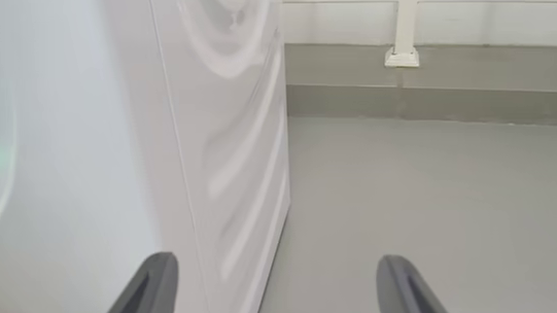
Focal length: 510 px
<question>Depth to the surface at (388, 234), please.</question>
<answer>733 mm</answer>
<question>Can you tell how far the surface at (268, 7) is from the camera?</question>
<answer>532 mm</answer>
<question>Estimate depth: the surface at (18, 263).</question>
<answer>349 mm</answer>
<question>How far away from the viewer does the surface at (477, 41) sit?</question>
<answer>1101 mm</answer>
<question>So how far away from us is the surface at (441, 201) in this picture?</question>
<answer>790 mm</answer>
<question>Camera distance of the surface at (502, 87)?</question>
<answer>960 mm</answer>
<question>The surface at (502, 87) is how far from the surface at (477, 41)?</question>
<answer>182 mm</answer>
